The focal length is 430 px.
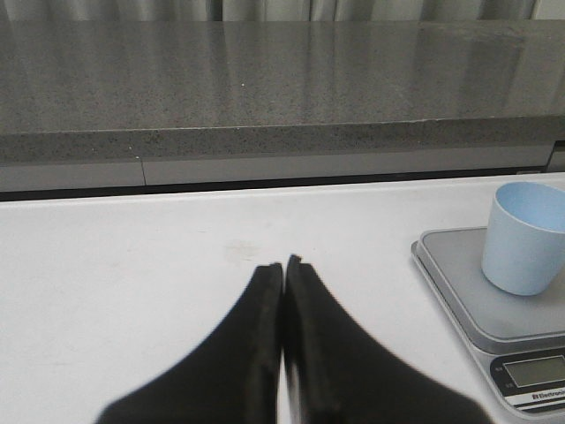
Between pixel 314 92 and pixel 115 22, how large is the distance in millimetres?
616

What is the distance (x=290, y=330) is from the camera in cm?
10.2

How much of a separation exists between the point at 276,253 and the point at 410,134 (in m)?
0.248

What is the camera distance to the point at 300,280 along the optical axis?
0.358 feet

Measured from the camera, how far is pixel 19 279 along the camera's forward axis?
45.0 centimetres

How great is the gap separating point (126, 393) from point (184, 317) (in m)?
0.083

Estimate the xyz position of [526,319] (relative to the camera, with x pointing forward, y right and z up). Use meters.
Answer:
(0.370, 0.206, -0.107)

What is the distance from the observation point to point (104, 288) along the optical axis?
442 millimetres

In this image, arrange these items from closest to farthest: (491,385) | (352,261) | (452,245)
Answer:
1. (491,385)
2. (452,245)
3. (352,261)

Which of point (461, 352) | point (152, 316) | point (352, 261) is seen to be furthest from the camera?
point (352, 261)

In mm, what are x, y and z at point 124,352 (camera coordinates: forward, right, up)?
(380, -138, -139)

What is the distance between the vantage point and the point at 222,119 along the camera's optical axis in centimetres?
56.5

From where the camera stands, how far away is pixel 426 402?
0.060 metres

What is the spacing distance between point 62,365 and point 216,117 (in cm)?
33.4

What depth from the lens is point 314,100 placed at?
62.7 cm

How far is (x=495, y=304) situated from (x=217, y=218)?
320 mm

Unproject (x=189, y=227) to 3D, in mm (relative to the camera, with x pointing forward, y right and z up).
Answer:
(529, -115, -43)

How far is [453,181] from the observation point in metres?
0.629

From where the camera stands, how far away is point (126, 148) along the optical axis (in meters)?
0.545

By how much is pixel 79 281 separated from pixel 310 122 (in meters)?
0.325

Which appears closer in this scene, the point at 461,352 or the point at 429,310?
the point at 461,352

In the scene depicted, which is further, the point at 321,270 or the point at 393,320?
the point at 321,270
